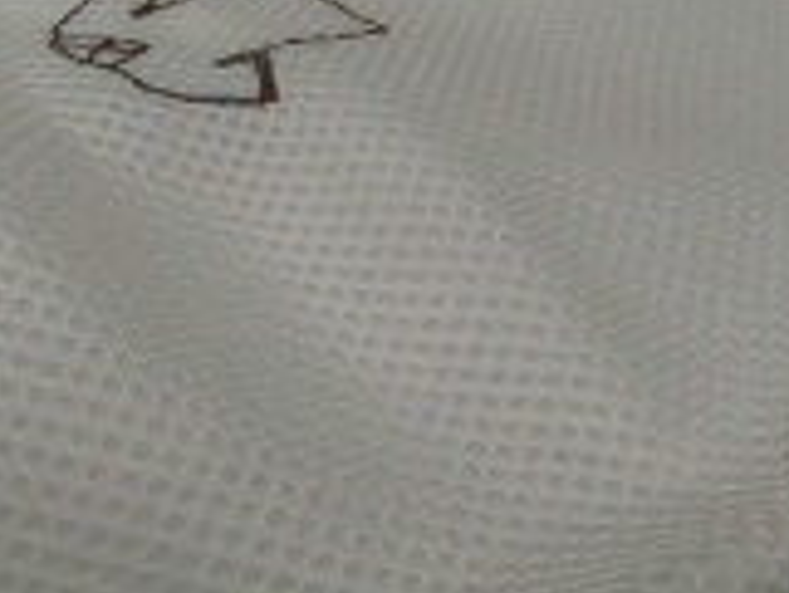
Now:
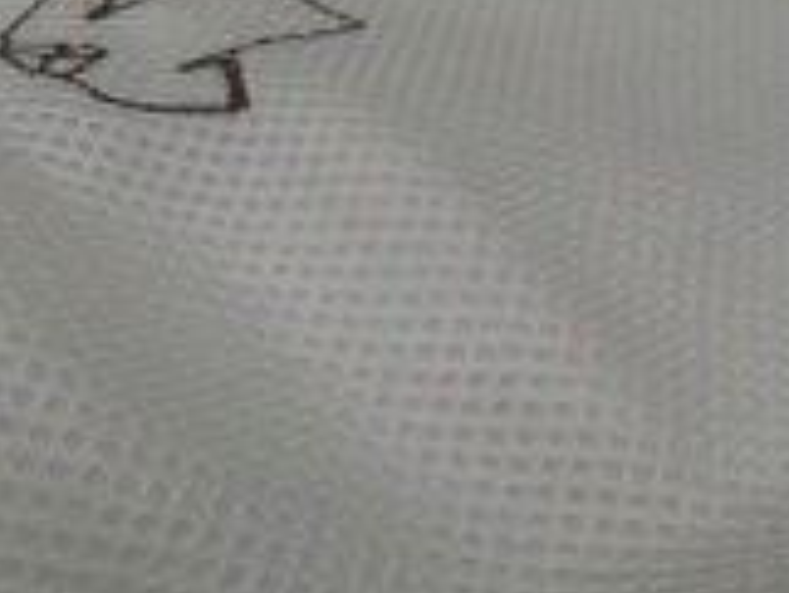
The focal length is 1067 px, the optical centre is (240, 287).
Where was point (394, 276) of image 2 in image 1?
[404, 256]
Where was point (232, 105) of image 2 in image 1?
[263, 98]
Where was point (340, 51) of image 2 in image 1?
[364, 52]
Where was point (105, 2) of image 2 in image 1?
[148, 1]
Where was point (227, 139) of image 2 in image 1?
[257, 129]
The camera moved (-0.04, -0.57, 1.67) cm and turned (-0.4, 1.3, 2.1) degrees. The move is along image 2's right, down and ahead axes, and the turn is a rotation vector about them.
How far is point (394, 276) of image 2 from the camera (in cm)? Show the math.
Match in image 1: (404, 256)
Lens distortion: small
With the camera's turn undone = (404, 256) rotated by (0.4, -1.3, -2.1) degrees = (378, 243)
Parallax in y = 243 − 276 = -33 px
Pixels from centre = 243 − 287 = -44 px
Depth = (focal length × move down − pixels from centre × move ahead) / parallax = (1067 × (-0.57) − (-44) × 1.67) / (-33) = (-608.19 − (-73.48)) / (-33) = -534.71 / (-33) = 16.2 cm
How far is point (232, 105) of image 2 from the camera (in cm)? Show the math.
Match in image 1: (263, 98)
Lens distortion: small
With the camera's turn undone = (263, 98) rotated by (0.4, -1.3, -2.1) degrees = (232, 90)
Parallax in y = 90 − 105 = -15 px
Pixels from centre = 90 − 287 = -197 px
Depth = (focal length × move down − pixels from centre × move ahead) / parallax = (1067 × (-0.57) − (-197) × 1.67) / (-15) = (-608.19 − (-328.99)) / (-15) = -279.2 / (-15) = 18.6 cm
